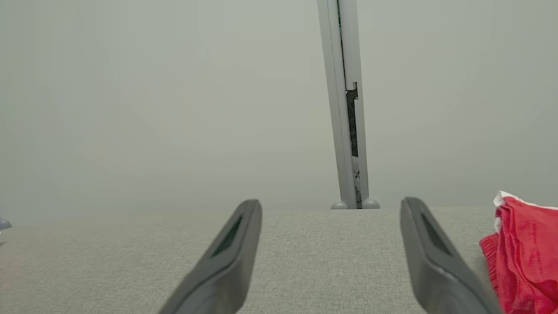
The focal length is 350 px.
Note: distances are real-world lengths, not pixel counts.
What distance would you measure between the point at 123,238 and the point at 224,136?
33.9 cm

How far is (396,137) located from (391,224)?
0.33 m

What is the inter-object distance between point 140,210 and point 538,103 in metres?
0.92

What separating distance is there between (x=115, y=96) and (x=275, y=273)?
2.100ft

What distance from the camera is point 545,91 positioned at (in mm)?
580

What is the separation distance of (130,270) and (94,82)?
0.56 meters

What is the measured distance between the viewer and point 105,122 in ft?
2.77

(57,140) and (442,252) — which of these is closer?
(442,252)

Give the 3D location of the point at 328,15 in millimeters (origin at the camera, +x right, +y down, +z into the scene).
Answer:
(94, -265, 652)

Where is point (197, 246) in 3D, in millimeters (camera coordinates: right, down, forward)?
(-96, 108, 422)

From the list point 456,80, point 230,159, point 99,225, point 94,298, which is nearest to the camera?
point 94,298

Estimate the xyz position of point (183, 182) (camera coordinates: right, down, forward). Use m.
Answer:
(-0.221, 0.061, 0.844)

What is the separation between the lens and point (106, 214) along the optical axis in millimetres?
932

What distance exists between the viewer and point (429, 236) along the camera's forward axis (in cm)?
8.4

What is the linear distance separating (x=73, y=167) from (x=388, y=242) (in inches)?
32.62

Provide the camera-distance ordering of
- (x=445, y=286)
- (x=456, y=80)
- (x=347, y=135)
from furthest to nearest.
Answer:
(x=347, y=135) > (x=456, y=80) > (x=445, y=286)

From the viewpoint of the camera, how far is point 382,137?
0.70m

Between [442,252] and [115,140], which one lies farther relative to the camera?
[115,140]

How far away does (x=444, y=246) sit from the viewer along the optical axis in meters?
0.08

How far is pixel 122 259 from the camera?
1.394ft

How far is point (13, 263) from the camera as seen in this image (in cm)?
47.2

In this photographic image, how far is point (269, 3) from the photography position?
669 mm

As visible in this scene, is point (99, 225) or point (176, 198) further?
point (176, 198)
